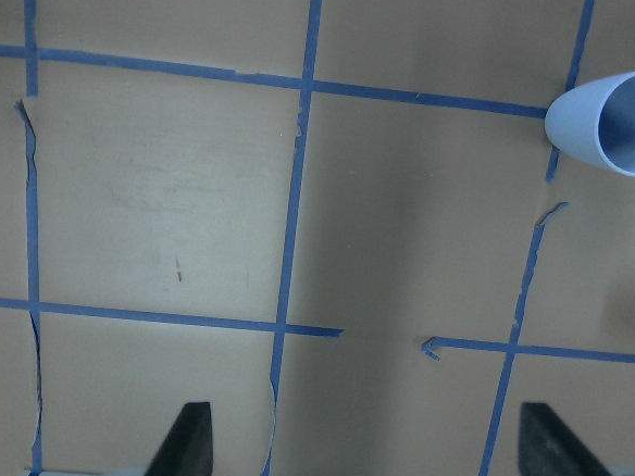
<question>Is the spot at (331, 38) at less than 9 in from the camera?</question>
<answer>no</answer>
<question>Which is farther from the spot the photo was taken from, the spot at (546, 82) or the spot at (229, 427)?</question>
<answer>the spot at (229, 427)</answer>
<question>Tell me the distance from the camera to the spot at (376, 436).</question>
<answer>about 21.3 in</answer>
